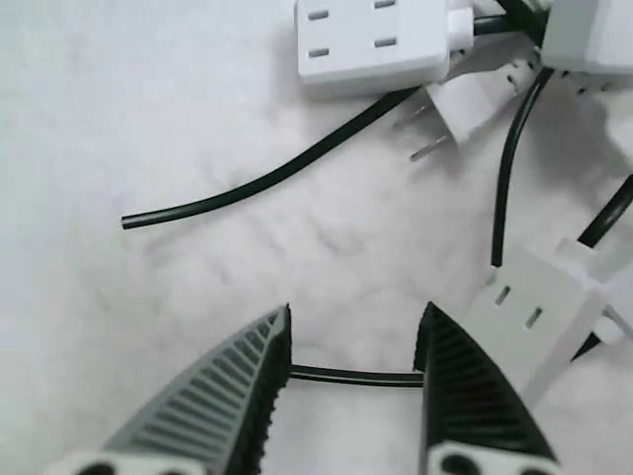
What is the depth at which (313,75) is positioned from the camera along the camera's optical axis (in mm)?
150

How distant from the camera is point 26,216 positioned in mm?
202

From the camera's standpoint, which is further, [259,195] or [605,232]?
[259,195]

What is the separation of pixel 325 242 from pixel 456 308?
0.05 m

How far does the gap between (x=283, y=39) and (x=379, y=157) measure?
0.06m

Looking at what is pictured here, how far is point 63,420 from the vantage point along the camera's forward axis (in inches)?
8.11

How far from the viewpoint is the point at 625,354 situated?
0.507 ft

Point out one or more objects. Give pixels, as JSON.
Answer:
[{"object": "black cable", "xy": [340, 376]}]

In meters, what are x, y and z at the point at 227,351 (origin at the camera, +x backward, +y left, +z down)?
(-0.104, 0.021, 0.027)

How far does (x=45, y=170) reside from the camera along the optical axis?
198mm

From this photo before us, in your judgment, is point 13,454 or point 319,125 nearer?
point 319,125

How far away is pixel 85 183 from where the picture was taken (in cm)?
19.5

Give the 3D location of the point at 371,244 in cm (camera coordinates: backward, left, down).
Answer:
(-17.0, -2.1, 0.3)

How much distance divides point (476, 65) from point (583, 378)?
0.378 ft

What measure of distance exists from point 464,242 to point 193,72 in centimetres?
12.5

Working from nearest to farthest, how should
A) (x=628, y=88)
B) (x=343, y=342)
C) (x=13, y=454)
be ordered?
(x=628, y=88), (x=343, y=342), (x=13, y=454)

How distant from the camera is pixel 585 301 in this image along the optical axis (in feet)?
0.43

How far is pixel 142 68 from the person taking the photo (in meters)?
0.18
